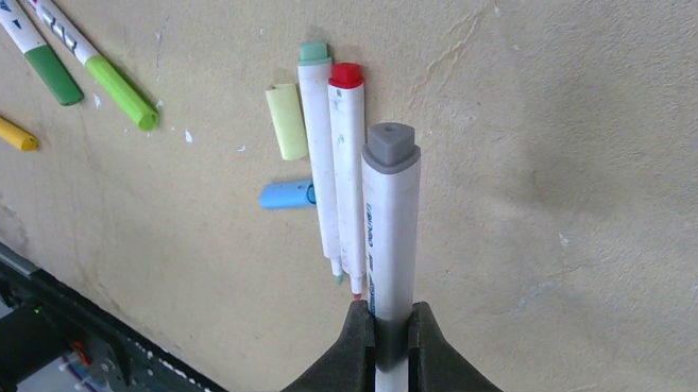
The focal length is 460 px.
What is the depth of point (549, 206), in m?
0.163
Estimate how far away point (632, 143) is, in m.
0.140
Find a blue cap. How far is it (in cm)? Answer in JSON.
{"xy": [285, 196], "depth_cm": 21.2}
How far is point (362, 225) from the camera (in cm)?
19.9
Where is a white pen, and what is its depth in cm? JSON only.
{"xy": [391, 153], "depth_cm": 9.3}
